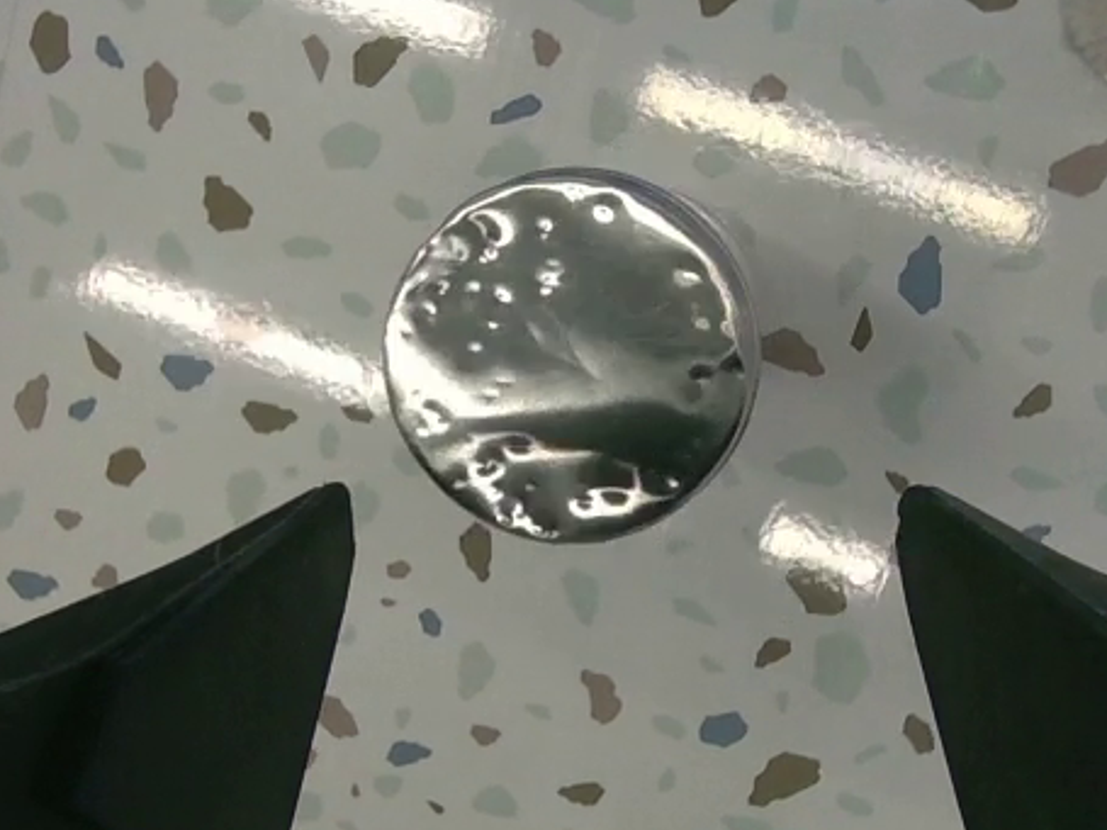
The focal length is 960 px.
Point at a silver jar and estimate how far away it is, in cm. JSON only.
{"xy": [570, 356], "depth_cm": 14.2}
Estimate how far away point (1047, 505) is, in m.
0.284
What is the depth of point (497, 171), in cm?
29.1
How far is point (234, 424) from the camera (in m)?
0.317
